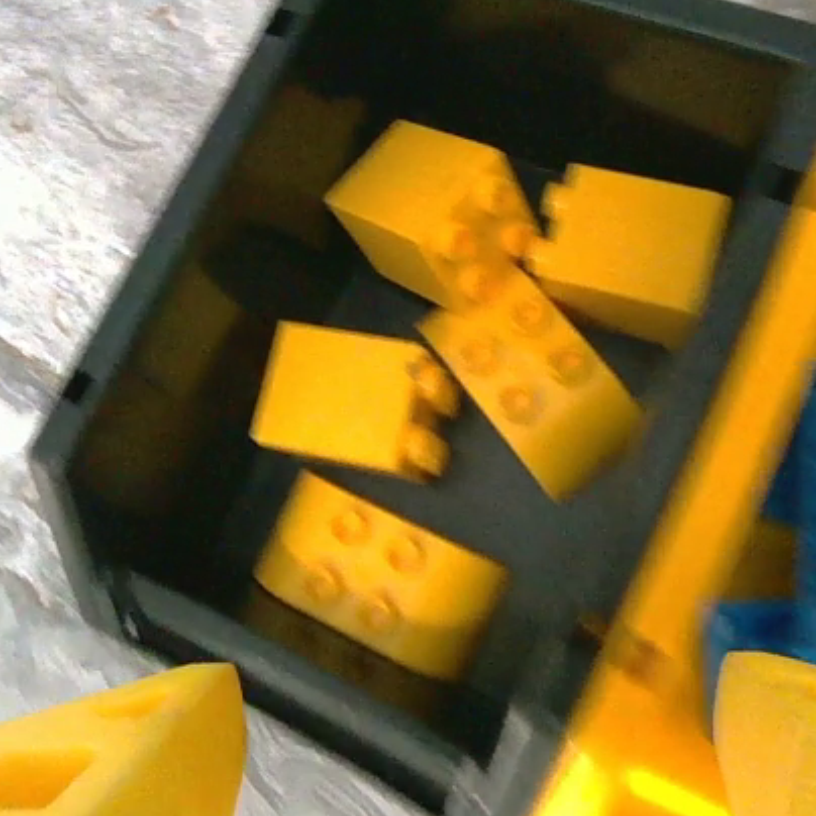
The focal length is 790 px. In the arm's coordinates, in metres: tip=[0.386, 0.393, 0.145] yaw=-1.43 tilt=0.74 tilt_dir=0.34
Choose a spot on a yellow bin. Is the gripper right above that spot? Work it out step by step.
Yellow bin: pixel (732, 459)
Going straight down, the gripper lands at: (523, 674)
Offset right in the picture ≈ 0.037 m
Offset up in the picture ≈ 0.034 m
Picture right, in the arm's axes = (cos(yaw), sin(yaw)) = (cos(-1.43), sin(-1.43)) = (0.140, -0.990)
Picture up, in the arm's axes = (-sin(yaw), cos(yaw)) = (0.990, 0.140)
Move = offset right * picture right + offset up * picture up = 0.037 * (0.140, -0.990) + 0.034 * (0.990, 0.140) = (0.039, -0.032) m
Target = tip + move = (0.386, 0.393) + (0.039, -0.032) = (0.425, 0.361) m
Distance to move = sqrt(0.039^2 + (-0.032)^2) = 0.050 m
Lined up (within 0.02 m)? 0.050 >= 0.02, so no
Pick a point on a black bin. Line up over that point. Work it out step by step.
Black bin: pixel (308, 691)
Going straight down, the gripper lands at: (523, 674)
Offset right in the picture ≈ -0.052 m
Offset up in the picture ≈ -0.006 m
Picture right, in the arm's axes = (cos(yaw), sin(yaw)) = (cos(-1.43), sin(-1.43)) = (0.140, -0.990)
Picture up, in the arm's axes = (-sin(yaw), cos(yaw)) = (0.990, 0.140)
Move = offset right * picture right + offset up * picture up = -0.052 * (0.140, -0.990) + (-0.006) * (0.990, 0.140) = (-0.013, 0.051) m
Target = tip + move = (0.386, 0.393) + (-0.013, 0.051) = (0.373, 0.444) m
Distance to move = sqrt((-0.013)^2 + 0.051^2) = 0.053 m
Lined up already (within 0.02 m)? 0.053 >= 0.02, so no
